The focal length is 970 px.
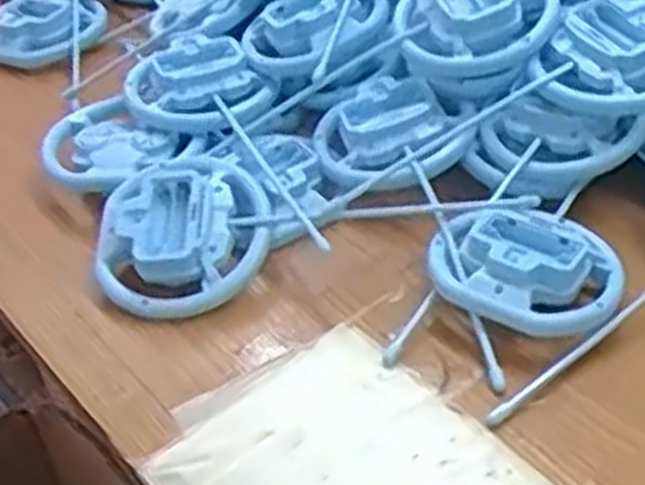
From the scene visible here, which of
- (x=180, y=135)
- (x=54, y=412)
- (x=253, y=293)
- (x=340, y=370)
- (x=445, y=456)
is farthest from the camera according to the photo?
(x=54, y=412)

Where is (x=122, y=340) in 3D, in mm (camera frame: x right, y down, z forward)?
(-114, 56, 566)

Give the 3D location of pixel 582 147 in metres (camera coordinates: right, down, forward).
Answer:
(0.157, -0.057, 0.578)

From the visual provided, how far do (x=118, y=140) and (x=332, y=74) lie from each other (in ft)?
0.51

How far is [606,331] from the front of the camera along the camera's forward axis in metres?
0.51

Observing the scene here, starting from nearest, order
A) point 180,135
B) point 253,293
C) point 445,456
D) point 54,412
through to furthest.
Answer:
1. point 445,456
2. point 253,293
3. point 180,135
4. point 54,412

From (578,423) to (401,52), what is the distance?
0.986ft

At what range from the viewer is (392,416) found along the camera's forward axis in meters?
0.49

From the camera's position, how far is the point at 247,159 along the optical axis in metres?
0.65

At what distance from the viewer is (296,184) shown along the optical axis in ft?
2.04

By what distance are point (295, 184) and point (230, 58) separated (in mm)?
132

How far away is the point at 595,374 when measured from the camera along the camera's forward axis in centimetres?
49.4

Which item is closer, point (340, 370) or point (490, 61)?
point (340, 370)

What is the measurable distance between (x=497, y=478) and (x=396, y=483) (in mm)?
47

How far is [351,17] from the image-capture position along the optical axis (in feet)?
2.21

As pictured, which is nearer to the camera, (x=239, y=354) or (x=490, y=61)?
(x=239, y=354)

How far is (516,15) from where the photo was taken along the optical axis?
0.60m

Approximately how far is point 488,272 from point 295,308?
0.400 feet

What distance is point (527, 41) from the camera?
59.1 centimetres

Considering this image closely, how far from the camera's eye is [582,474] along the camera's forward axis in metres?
0.45

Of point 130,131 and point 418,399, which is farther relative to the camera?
point 130,131

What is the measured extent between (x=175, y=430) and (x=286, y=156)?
223 mm

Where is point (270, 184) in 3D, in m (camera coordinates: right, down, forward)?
(-0.033, -0.037, 0.616)
